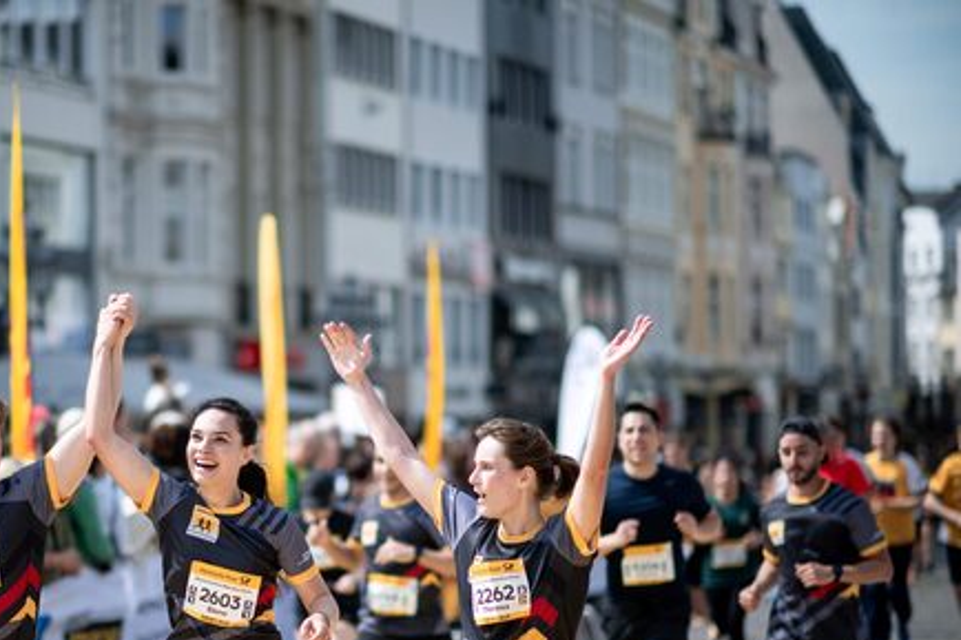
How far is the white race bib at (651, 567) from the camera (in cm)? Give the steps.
Edges: (620, 565), (675, 565)
Physical size: about 26.6 cm
Size in the image = 675 - 620 = 55 px
Focal length: about 2770 px
Depth = focal length * physical size / size in the image = 2770 * 26.6 / 55 = 1339.7 cm
